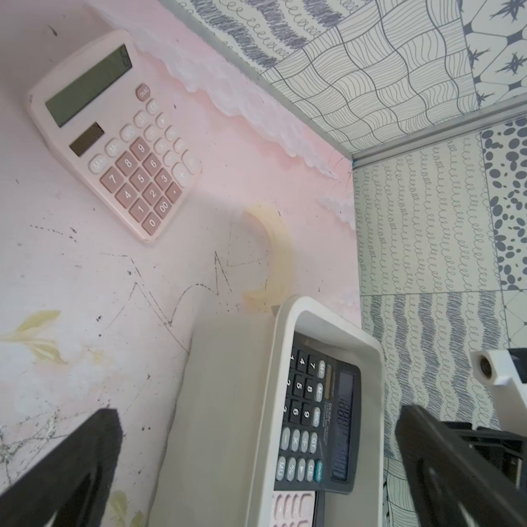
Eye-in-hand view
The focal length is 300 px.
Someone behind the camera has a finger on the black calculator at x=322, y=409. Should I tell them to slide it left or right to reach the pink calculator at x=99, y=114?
left
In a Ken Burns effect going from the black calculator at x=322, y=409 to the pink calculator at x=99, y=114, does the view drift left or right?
left
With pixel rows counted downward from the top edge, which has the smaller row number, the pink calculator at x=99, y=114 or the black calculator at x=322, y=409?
the pink calculator
